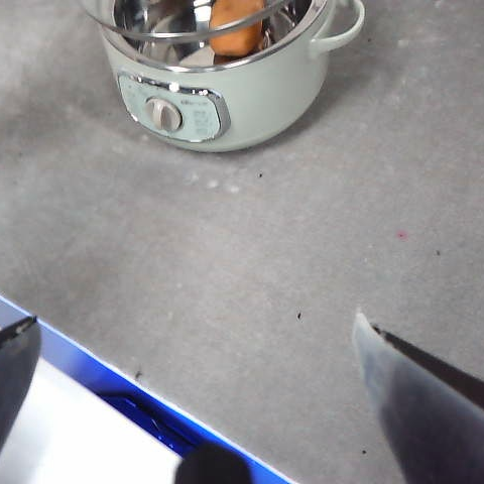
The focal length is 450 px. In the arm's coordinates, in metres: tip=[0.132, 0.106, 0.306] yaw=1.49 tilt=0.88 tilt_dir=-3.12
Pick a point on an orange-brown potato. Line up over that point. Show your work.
Orange-brown potato: pixel (237, 42)
Going straight down, the gripper lands at: (243, 435)
Offset right in the picture ≈ 0.007 m
Offset up in the picture ≈ 0.377 m
Picture right, in the arm's axes = (cos(yaw), sin(yaw)) = (cos(1.49), sin(1.49)) = (0.081, 0.997)
Picture up, in the arm's axes = (-sin(yaw), cos(yaw)) = (-0.997, 0.081)
Move = offset right × picture right + offset up × picture up = 0.007 × (0.081, 0.997) + 0.377 × (-0.997, 0.081) = (-0.375, 0.038) m
Goal = tip + move = (0.132, 0.106) + (-0.375, 0.038) = (-0.243, 0.144) m
Distance to move = √((-0.375)² + 0.038²) = 0.377 m
Lined up already (within 0.02 m)? 0.377 ≥ 0.02, so no
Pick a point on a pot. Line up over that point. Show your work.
Pot: pixel (220, 101)
Going straight down, the gripper lands at: (243, 435)
Offset right in the picture ≈ -0.011 m
Offset up in the picture ≈ 0.280 m
Picture right, in the arm's axes = (cos(yaw), sin(yaw)) = (cos(1.49), sin(1.49)) = (0.081, 0.997)
Picture up, in the arm's axes = (-sin(yaw), cos(yaw)) = (-0.997, 0.081)
Move = offset right × picture right + offset up × picture up = -0.011 × (0.081, 0.997) + 0.280 × (-0.997, 0.081) = (-0.280, 0.012) m
Goal = tip + move = (0.132, 0.106) + (-0.280, 0.012) = (-0.148, 0.118) m
Distance to move = √((-0.280)² + 0.012²) = 0.280 m
Lined up already (within 0.02 m)? 0.280 ≥ 0.02, so no
